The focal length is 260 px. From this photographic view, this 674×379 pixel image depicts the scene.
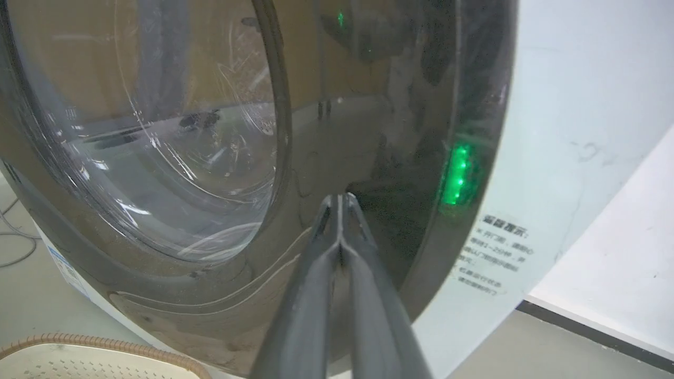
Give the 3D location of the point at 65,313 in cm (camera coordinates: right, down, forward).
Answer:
(-51.7, 23.8, 46.3)

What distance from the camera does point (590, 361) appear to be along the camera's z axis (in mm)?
645

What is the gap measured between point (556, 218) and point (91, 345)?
49.3 cm

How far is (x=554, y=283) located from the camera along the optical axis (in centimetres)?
65.8

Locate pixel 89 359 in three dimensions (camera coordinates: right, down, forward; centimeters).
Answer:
(-31.6, 21.8, 31.0)

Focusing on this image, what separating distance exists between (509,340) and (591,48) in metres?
0.806

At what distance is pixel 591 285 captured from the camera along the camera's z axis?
0.628 meters

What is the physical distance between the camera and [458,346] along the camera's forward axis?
0.165 metres

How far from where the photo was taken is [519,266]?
0.129 m

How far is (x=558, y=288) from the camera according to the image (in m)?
0.661

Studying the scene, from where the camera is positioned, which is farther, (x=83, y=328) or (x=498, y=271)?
(x=83, y=328)

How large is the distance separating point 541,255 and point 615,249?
719mm

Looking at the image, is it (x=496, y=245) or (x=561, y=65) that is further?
(x=496, y=245)

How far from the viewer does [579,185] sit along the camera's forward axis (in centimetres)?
10.5

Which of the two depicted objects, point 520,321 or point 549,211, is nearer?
point 549,211

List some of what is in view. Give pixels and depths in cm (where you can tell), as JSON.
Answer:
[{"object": "white washing machine", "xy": [553, 105], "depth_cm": 9.7}, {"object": "washing machine door", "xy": [369, 132]}]

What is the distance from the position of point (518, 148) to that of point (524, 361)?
0.773 metres

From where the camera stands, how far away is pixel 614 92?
0.089 meters
